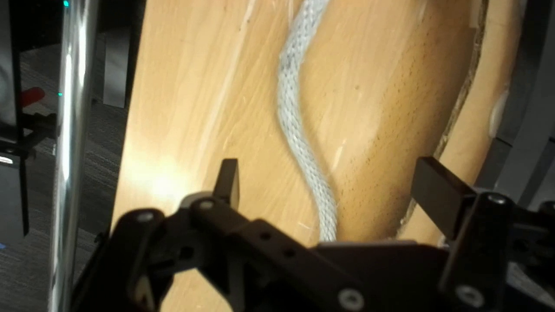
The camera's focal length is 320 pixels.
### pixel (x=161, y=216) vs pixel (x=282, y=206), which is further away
Pixel (x=282, y=206) is farther.

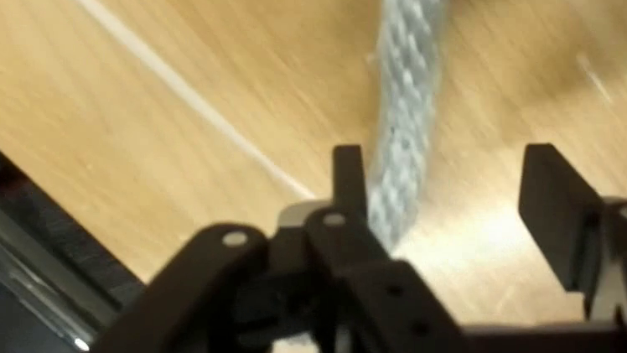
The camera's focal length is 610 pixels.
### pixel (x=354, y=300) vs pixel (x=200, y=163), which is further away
Pixel (x=200, y=163) is farther.

